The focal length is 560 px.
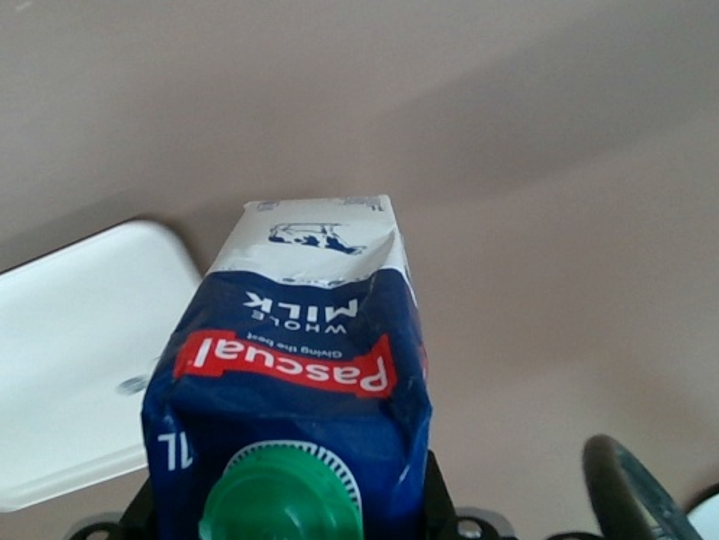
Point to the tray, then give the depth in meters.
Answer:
(29, 369), 0.468 meters

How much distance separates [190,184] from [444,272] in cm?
21.4

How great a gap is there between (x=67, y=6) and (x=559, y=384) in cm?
49.9

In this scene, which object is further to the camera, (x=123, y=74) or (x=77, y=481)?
(x=77, y=481)

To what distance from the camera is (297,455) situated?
0.107 meters

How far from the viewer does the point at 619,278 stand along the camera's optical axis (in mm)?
481

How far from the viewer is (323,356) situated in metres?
0.136

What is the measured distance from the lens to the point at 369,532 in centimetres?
11.3

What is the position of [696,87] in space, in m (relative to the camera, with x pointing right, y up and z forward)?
(0.246, 0.134, 0.417)

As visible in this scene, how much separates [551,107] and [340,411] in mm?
365

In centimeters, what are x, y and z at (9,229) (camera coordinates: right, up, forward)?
(-27.2, 3.1, 42.0)

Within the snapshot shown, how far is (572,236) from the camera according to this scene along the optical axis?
46.1 cm

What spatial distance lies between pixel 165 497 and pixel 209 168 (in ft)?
1.083

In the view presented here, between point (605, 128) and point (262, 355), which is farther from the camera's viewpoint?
point (605, 128)

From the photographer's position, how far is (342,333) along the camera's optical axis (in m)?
0.149

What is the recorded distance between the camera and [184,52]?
1.239ft

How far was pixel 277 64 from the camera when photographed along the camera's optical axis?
38.6 centimetres

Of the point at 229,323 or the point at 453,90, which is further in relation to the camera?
the point at 453,90
